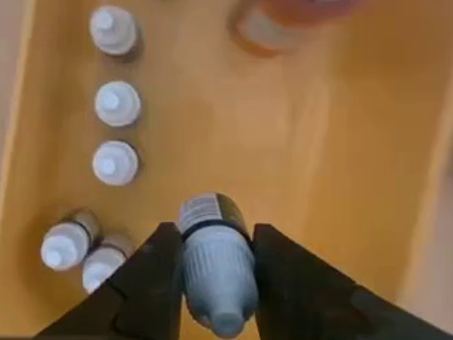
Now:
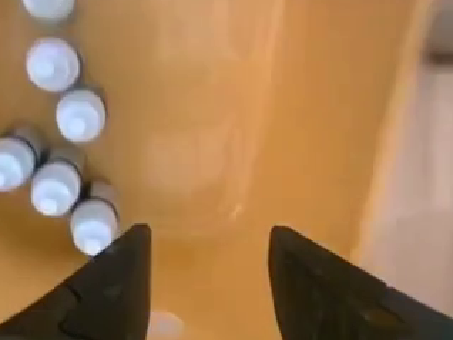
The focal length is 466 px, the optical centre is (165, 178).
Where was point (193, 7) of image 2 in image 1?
[242, 121]
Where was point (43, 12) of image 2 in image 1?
[112, 119]
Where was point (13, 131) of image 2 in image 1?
[74, 217]
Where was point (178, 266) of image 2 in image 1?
out of view
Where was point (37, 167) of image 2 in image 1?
[90, 251]
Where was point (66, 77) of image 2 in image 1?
[125, 174]
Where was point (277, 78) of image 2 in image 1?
[317, 188]
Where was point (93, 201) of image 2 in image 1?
hidden
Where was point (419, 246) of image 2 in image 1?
out of view
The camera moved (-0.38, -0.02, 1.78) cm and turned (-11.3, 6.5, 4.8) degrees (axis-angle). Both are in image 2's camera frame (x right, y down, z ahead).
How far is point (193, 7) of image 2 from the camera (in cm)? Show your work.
Match in image 1: (242, 121)
Lens distortion: small
With the camera's turn undone = (242, 121) rotated by (11.3, -6.5, -4.8) degrees = (182, 21)
Parallax in y = 21 - 7 = 14 px
Pixels from centre = 21 - 178 = -157 px
Depth = (focal length * move down - pixels from centre * move ahead) / parallax = (466 * (-0.02) - (-157) * 1.78) / 14 = (-9.32 - (-279.46)) / 14 = 270.14 / 14 = 19.3 cm
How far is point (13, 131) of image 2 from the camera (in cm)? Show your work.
Match in image 1: (74, 217)
Lens distortion: small
With the camera's turn undone = (74, 217) rotated by (11.3, -6.5, -4.8) degrees = (17, 135)
Parallax in x = 17 - 13 = 4 px, too small to triangulate
Depth ≈ 19.1 cm
